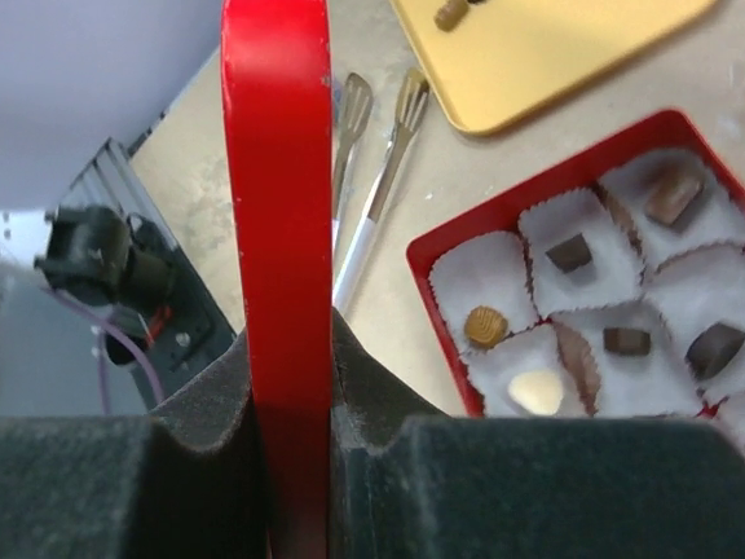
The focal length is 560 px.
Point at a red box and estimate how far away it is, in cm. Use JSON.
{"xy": [665, 131], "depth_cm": 36.3}
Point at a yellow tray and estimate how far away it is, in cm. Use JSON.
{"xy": [569, 16], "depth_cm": 47.3}
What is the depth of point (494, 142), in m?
0.476
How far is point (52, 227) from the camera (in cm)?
52.5
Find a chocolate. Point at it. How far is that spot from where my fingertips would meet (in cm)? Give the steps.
Where the fingertips would meet: at (298, 315), depth ≈ 15.0 cm
Chocolate: at (714, 348), depth ≈ 32.4 cm
Ahead = object depth − fingertip depth = 32.4 − 15.0 = 17.4 cm
Right of the fingertips ≈ 24.1 cm
Down from the fingertips ≈ 3.8 cm
Straight-line distance = √(ahead² + right² + down²) = √(17.4² + 24.1² + 3.8²) = 30.0 cm
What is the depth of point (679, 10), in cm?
42.1
